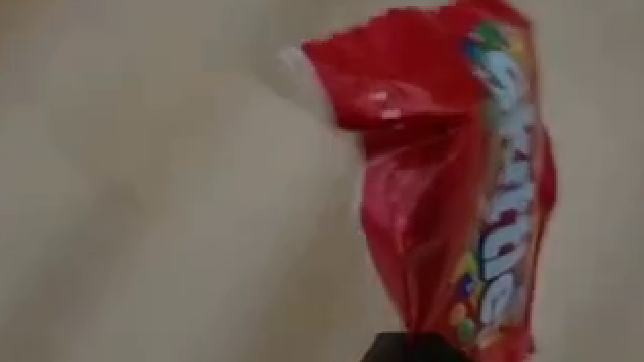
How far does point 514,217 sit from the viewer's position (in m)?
0.120

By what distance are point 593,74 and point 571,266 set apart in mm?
64

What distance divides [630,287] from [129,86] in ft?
0.551

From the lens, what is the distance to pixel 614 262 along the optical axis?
0.197 meters

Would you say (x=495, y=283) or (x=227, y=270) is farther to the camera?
(x=227, y=270)

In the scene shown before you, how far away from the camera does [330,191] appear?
8.11 inches

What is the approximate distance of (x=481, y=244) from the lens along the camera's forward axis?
115 millimetres

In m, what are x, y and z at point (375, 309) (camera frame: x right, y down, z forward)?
(0.016, 0.039, 0.195)

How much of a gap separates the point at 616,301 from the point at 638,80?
2.87 inches

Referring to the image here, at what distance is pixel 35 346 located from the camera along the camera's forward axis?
0.634ft

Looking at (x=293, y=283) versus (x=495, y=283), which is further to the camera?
(x=293, y=283)

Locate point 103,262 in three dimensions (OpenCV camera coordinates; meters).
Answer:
(-0.066, 0.025, 0.201)

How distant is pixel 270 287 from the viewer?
0.197 metres

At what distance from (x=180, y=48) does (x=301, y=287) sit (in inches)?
3.47

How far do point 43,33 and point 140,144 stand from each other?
0.168 feet

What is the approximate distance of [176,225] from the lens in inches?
8.02

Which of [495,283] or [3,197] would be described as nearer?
[495,283]

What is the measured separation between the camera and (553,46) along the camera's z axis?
8.62 inches

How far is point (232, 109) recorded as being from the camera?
0.705 ft

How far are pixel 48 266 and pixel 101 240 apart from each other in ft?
0.058

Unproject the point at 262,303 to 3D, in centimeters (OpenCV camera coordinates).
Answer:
(-1.8, 3.7, 19.6)
